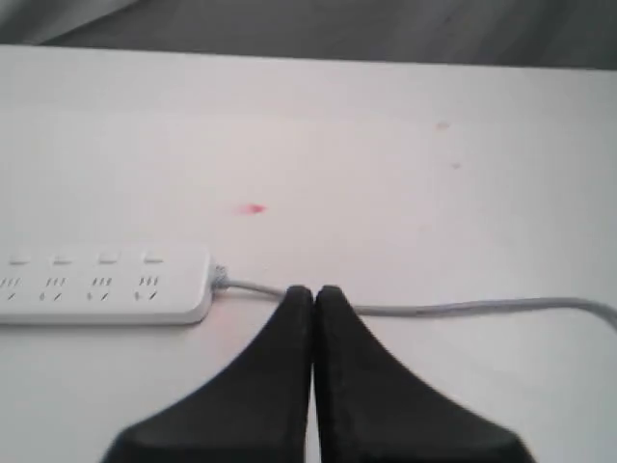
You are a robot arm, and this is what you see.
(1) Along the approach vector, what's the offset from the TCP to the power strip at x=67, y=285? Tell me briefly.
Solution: Still 26.7 cm.
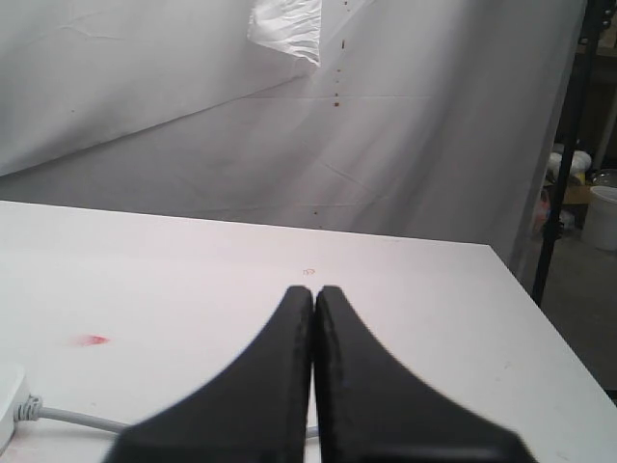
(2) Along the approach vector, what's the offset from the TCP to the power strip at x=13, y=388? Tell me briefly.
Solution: Still 17.0 cm.
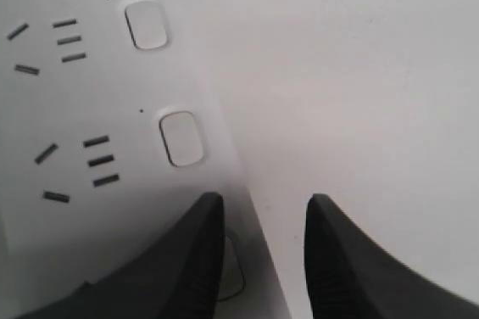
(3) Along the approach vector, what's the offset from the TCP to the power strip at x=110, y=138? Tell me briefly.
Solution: Still 1.5 cm.
